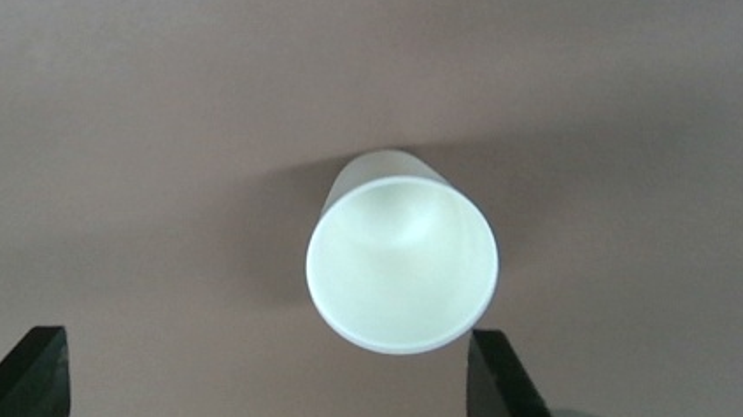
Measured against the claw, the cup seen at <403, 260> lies right.
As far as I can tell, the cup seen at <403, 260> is 34.4 centimeters from the camera.
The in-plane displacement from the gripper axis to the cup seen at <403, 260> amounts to 5.7 centimeters to the right and 3.0 centimeters down.
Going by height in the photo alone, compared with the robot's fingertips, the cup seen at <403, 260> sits higher.
